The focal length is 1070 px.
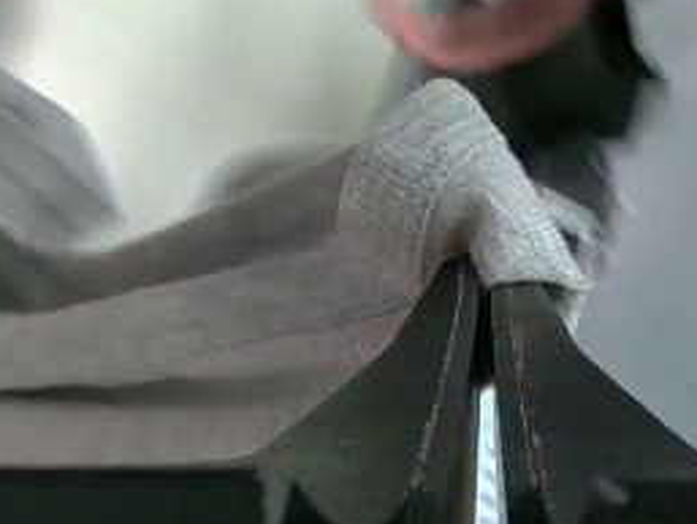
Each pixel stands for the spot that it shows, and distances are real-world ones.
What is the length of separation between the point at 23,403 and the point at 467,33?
296 millimetres

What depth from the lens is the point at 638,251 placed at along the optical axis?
624 mm

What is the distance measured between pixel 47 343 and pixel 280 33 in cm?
26.5

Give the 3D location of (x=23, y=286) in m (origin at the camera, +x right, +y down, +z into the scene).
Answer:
(-0.116, 0.008, 0.406)

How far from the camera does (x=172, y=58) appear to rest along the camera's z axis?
1.714 ft

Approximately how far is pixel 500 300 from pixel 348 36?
468 millimetres

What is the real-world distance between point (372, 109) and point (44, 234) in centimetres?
18.6

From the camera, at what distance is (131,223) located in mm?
492

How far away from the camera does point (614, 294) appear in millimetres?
607

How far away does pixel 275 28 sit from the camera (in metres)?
0.55

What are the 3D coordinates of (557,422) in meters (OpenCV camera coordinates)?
(0.017, 0.013, 0.088)

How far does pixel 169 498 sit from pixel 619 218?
24.09 inches

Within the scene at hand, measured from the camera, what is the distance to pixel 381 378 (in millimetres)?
101

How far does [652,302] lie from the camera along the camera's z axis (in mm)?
620

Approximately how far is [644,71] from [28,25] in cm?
27.8

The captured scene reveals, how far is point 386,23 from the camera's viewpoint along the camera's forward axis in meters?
0.59

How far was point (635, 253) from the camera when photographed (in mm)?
623

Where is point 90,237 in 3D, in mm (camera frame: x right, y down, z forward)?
(-109, -12, 476)
